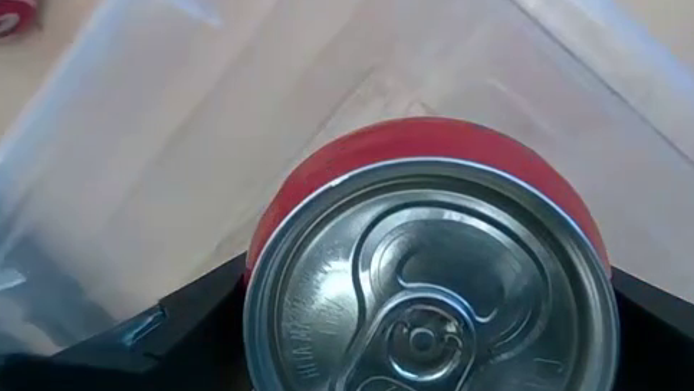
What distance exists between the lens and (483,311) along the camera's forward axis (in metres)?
0.07

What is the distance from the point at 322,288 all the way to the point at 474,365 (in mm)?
28

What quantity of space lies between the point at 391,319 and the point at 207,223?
198mm

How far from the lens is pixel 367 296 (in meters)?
0.08

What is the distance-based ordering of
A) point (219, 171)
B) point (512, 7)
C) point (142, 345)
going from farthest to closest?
point (219, 171) → point (512, 7) → point (142, 345)

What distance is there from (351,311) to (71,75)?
0.25 m

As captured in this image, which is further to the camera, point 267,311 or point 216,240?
point 216,240

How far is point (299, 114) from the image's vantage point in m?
0.24

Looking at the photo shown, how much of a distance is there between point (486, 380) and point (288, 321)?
0.03 metres

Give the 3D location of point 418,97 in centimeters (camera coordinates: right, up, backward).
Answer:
(3.6, 4.9, -22.9)

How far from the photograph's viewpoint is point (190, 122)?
24.9cm

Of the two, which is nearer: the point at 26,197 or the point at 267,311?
the point at 267,311

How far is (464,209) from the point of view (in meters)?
0.07

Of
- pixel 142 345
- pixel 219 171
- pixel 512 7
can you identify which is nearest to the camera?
pixel 142 345

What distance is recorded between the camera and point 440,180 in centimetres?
7.4

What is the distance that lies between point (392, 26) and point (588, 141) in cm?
11.0

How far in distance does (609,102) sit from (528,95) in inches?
1.49

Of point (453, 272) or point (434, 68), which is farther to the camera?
point (434, 68)

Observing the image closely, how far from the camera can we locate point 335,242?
7.8cm

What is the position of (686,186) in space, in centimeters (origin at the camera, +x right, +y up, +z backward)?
(16.1, 0.4, -21.7)

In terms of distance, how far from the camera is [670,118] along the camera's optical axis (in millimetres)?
214

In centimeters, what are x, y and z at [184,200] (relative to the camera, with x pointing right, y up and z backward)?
(-8.9, -0.3, -25.6)

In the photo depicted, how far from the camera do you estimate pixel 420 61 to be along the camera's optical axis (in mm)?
227
